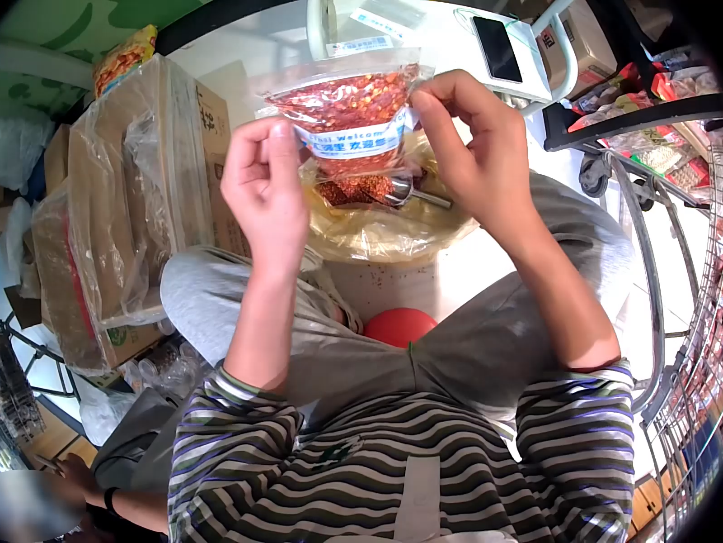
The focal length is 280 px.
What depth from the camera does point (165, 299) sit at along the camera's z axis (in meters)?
0.284

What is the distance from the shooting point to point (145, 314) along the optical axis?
415 millimetres

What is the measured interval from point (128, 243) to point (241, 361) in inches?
22.64

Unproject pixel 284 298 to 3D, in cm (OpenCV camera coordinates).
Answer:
(-7.1, 2.5, 24.7)

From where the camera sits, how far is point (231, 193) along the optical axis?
0.613ft

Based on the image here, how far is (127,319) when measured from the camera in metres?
0.420

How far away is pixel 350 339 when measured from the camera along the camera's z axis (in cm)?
40.7

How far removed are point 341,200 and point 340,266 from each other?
0.171m

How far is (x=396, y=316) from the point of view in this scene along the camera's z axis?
769 millimetres

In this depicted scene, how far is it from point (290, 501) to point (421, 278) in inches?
24.14

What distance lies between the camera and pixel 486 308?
0.377m

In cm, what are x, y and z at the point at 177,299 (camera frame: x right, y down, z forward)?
(-21.8, 3.2, 27.7)

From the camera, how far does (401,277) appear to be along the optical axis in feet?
2.367

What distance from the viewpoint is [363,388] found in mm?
410

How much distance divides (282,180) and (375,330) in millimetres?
672

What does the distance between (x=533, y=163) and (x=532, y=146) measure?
0.053 m

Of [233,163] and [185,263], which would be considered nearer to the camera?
[233,163]

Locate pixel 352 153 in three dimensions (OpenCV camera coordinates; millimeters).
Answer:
(-6, -88, 194)

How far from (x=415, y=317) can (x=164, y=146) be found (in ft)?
2.335
